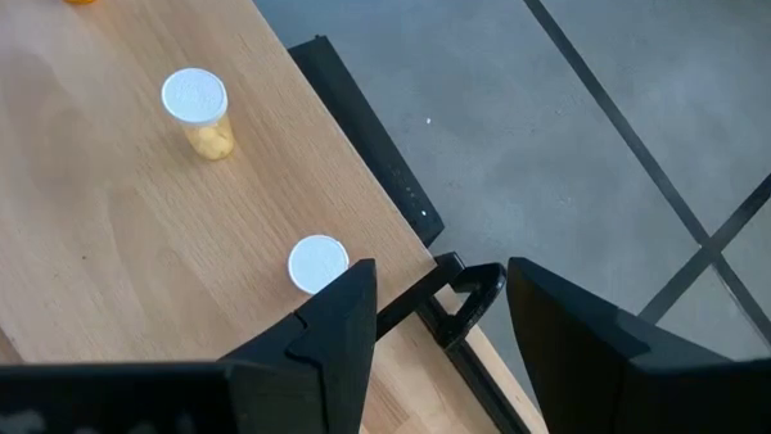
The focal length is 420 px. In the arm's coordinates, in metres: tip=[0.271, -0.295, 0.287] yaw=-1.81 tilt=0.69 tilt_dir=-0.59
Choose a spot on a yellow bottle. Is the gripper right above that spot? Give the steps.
Yellow bottle: at (193, 93)
Spot straight below the gripper: (355, 300)
Error right in the picture ~ -0.089 m
Error up in the picture ~ 0.084 m
Picture right, in the arm's axes = (cos(yaw), sin(yaw)) = (cos(-1.81), sin(-1.81)) = (-0.237, -0.972)
Picture up, in the arm's axes = (-sin(yaw), cos(yaw)) = (0.972, -0.237)
Move = error right * picture right + error up * picture up = -0.089 * (-0.237, -0.972) + 0.084 * (0.972, -0.237) = (0.103, 0.067) m
Target = tip + move = (0.271, -0.295) + (0.103, 0.067) = (0.374, -0.228) m
Distance to move = sqrt(0.103**2 + 0.067**2) = 0.123 m
Lined up (within 0.02 m)? 0.123 >= 0.02, so no
